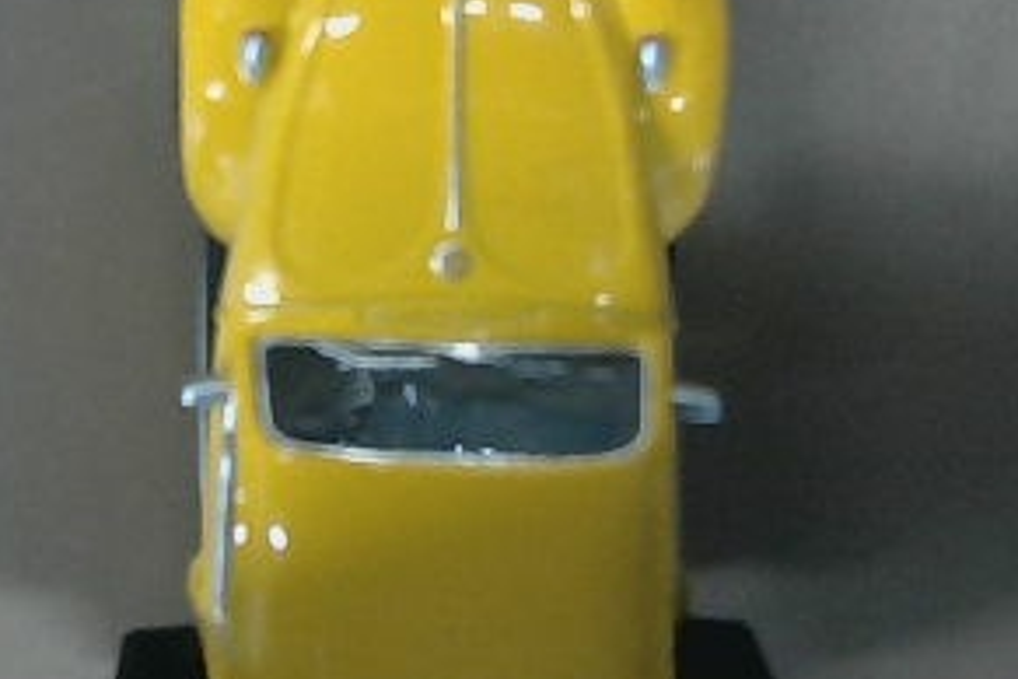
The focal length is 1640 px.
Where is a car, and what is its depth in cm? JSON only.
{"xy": [453, 54], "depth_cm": 13.7}
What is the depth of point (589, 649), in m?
0.133
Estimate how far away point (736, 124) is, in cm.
16.8
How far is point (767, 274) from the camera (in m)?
0.172
